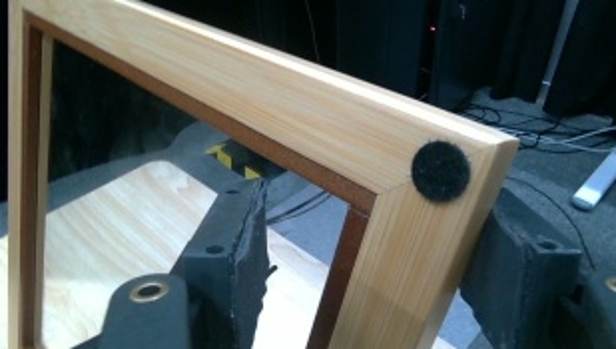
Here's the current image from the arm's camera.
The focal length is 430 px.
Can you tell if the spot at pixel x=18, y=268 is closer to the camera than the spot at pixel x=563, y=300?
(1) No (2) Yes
(1) No
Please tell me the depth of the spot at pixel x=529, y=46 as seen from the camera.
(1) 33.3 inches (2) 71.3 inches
(2) 71.3 inches
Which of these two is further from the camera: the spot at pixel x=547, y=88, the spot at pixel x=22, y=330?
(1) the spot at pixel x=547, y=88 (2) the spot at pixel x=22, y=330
(1) the spot at pixel x=547, y=88
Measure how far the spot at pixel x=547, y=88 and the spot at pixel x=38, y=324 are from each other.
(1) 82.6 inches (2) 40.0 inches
(1) 82.6 inches
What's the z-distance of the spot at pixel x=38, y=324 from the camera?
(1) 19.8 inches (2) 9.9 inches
(2) 9.9 inches
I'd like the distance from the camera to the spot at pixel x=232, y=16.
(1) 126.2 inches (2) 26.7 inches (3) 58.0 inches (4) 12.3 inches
(3) 58.0 inches
